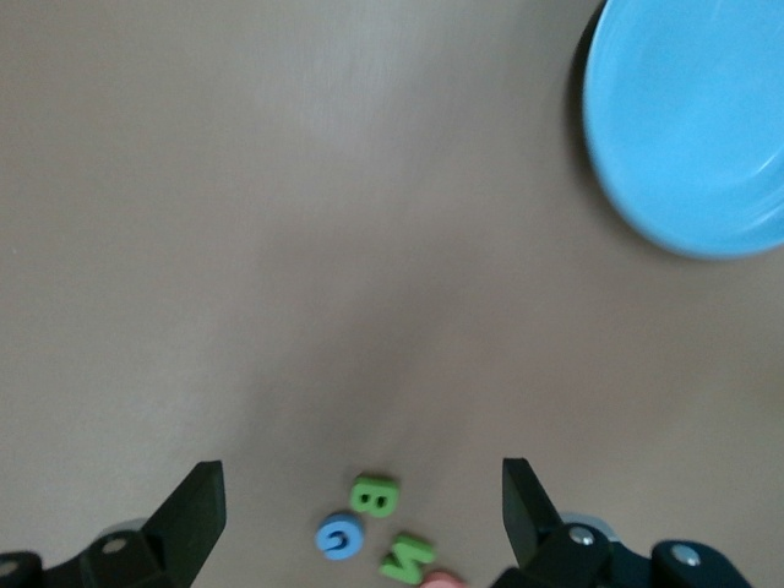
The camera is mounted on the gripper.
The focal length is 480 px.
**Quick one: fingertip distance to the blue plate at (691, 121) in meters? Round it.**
My estimate: 0.28m.

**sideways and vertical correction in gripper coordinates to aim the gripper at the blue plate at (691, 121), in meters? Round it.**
Shift 0.19m right and 0.15m up.

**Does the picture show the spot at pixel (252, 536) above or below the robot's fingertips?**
The spot at pixel (252, 536) appears below the robot's fingertips in the picture.

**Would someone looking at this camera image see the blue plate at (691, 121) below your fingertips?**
No.

